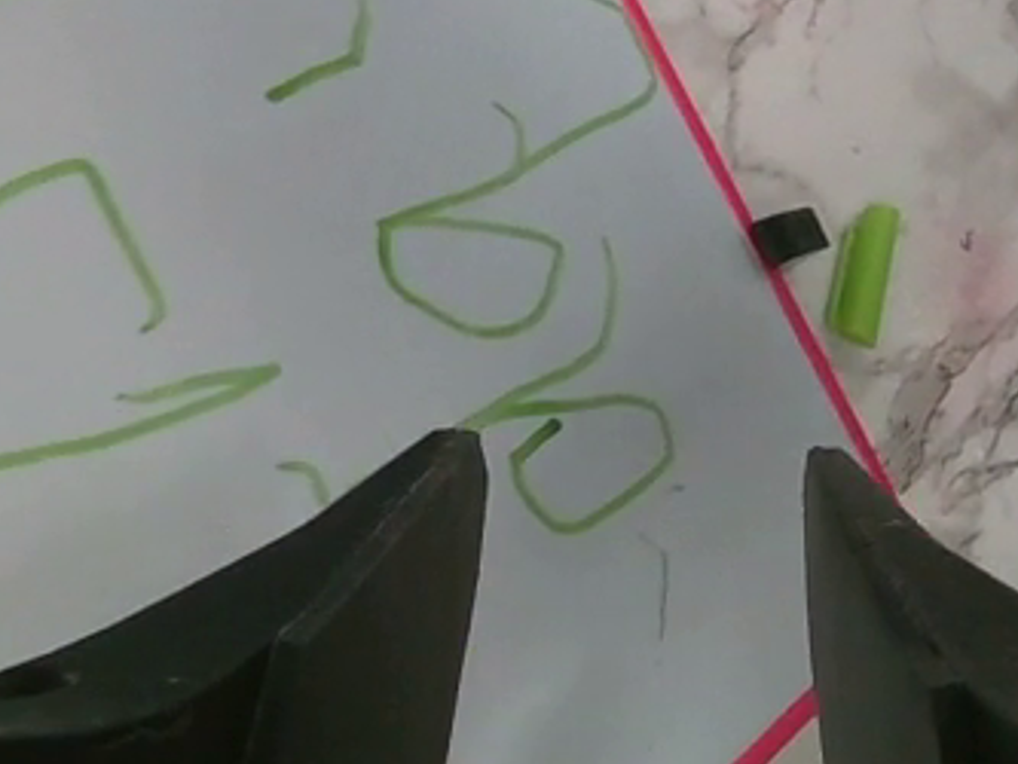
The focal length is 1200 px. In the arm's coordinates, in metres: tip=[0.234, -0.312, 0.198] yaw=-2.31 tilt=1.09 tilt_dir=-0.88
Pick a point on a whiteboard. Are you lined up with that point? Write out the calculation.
Whiteboard: at (188, 129)
Going straight down, the gripper lands at: (525, 510)
Gap right in the picture ≈ -0.068 m
Gap up in the picture ≈ 0.069 m
Picture right, in the arm's axes = (cos(yaw), sin(yaw)) = (cos(-2.31), sin(-2.31)) = (-0.674, -0.739)
Picture up, in the arm's axes = (-sin(yaw), cos(yaw)) = (0.739, -0.674)
Move = gap right × picture right + gap up × picture up = -0.068 × (-0.674, -0.739) + 0.069 × (0.739, -0.674) = (0.097, 0.004) m
Goal = tip + move = (0.234, -0.312) + (0.097, 0.004) = (0.331, -0.308) m
Length of the move = √(0.097² + 0.004²) = 0.097 m
Lined up (within 0.02 m)? 0.097 ≥ 0.02, so no
